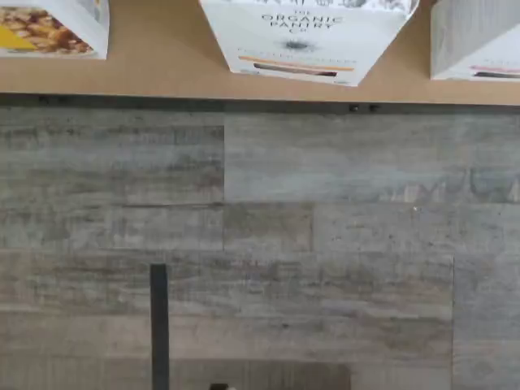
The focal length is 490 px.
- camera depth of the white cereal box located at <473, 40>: 35 cm
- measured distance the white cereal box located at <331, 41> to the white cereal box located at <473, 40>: 11 cm
